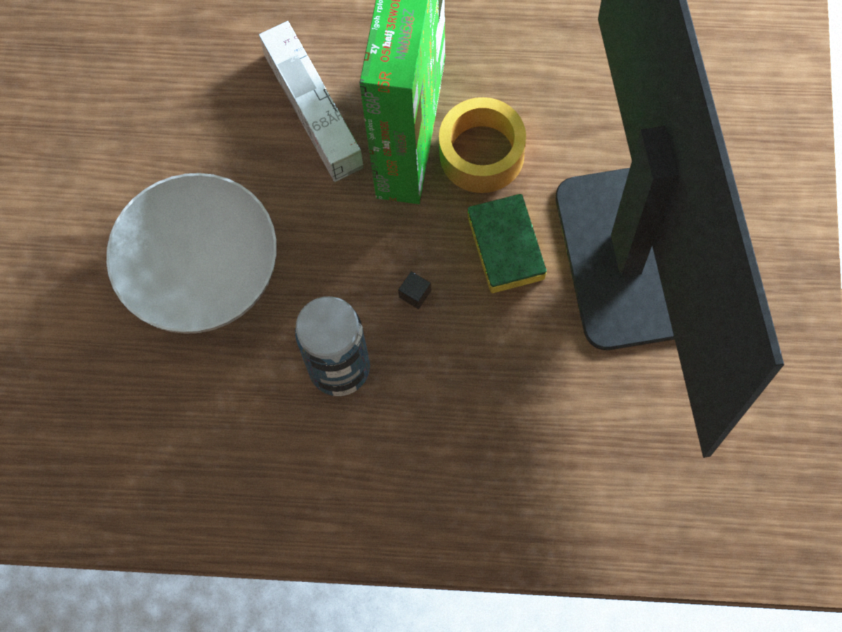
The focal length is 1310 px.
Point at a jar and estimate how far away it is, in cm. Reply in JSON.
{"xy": [332, 345], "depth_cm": 136.6}
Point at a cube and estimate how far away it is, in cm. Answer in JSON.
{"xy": [415, 290], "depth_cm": 151.7}
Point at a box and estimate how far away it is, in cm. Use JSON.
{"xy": [402, 93], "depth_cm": 132.4}
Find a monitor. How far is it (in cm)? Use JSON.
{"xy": [672, 219], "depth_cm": 134.0}
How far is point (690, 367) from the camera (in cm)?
136.7
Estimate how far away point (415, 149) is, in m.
1.44
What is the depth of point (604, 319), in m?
1.52
